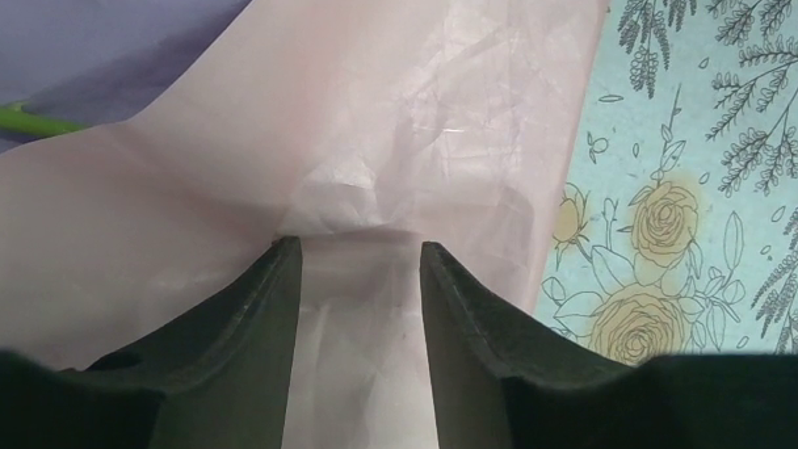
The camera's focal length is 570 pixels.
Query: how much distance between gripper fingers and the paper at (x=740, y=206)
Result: Approximately 13.7 cm
